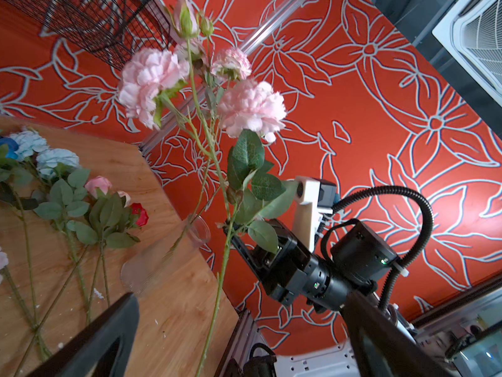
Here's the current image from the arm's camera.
> Would shoving the vase rightward bring it closer to the middle of the picture?
yes
> Using a heat-style depth colormap where near is light and far is dark, would the pink bloom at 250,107 or the vase be the lighter patch? Answer the pink bloom or the vase.
the pink bloom
> Sweeping a vertical line from the image's left edge toward its right, would it reach the red rose at 138,210 before the pink bloom?
yes
> Would the red rose at 138,210 have to move rightward in the image to sit directly above or below the pink bloom?
yes
> If the screen darkens row by row starting at the bottom, which of the pink bloom or the vase goes dark first?
the vase
> If someone denied that the vase is nearer the camera than the pink bloom, would they be wrong or right?
right
